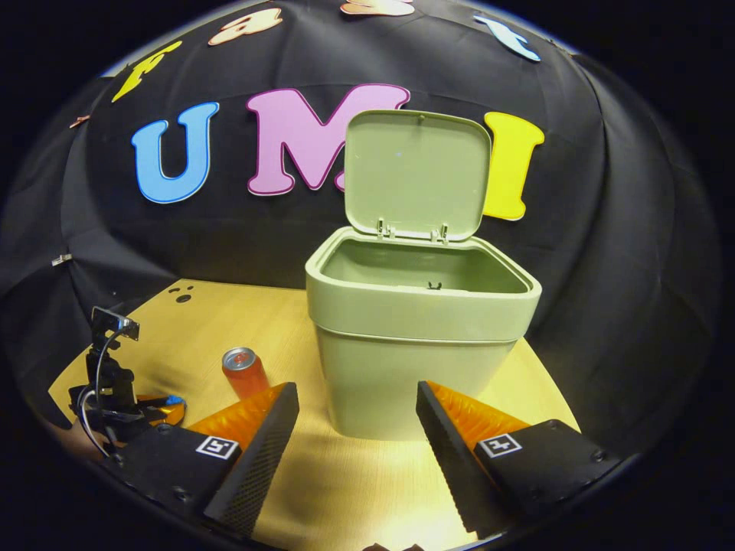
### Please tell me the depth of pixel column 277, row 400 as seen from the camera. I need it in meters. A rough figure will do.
0.11

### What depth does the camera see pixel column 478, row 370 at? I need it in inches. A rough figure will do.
7

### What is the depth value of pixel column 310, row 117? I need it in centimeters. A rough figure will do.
40

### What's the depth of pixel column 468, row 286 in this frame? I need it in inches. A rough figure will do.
13

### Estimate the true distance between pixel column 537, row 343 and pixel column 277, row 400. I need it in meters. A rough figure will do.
0.87

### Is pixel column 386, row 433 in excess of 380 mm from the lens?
no

